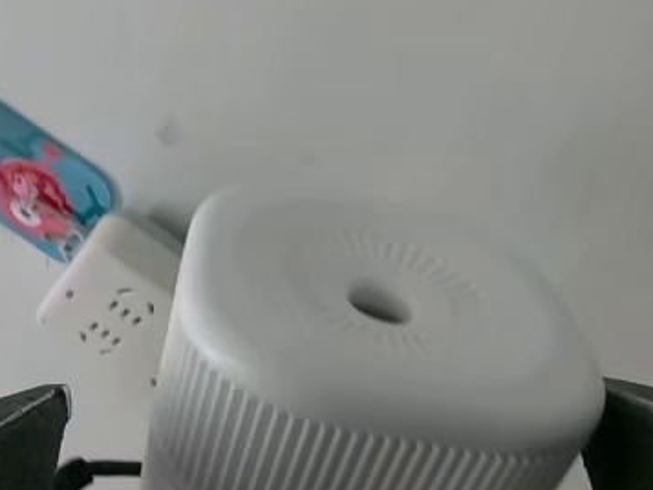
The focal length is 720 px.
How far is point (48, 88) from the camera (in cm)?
31.2
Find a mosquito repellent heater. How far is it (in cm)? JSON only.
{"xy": [379, 395], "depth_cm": 7.5}
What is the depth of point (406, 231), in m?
0.105
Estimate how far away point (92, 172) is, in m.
0.335
